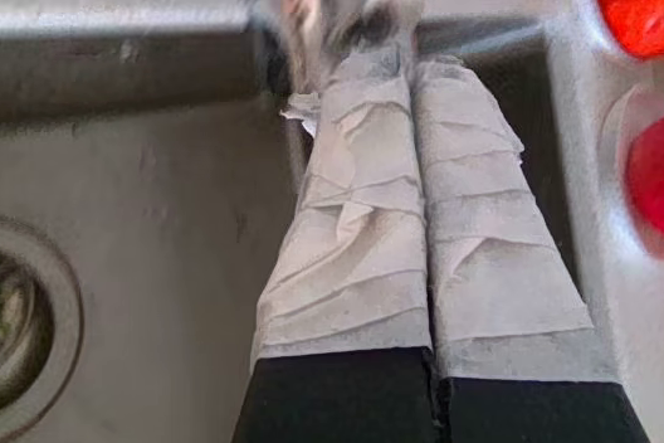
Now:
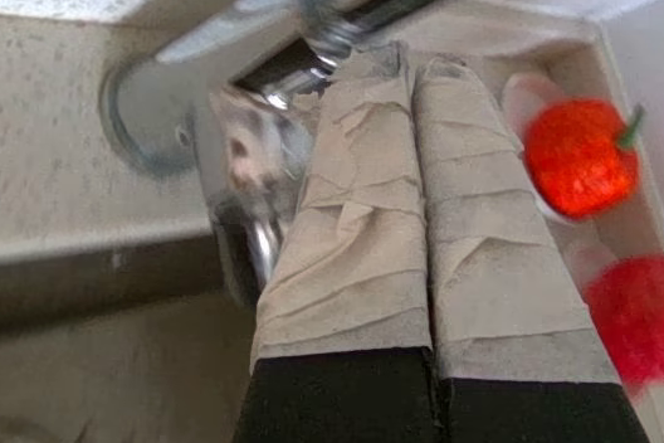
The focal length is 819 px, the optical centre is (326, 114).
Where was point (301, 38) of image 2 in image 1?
out of view
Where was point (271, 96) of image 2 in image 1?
out of view
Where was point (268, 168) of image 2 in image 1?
out of view
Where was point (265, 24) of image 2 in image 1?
out of view
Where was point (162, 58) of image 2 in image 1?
out of view
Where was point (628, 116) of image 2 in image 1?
out of view
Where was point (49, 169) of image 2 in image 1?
out of view
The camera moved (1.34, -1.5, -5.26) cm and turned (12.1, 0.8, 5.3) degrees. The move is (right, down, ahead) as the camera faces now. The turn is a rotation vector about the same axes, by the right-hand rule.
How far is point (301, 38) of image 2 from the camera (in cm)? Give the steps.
In image 1: out of view, so can't triangulate
Depth by eye ~ 25.4 cm
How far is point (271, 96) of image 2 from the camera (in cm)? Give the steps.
In image 1: out of view, so can't triangulate
Depth by eye ~ 27.2 cm
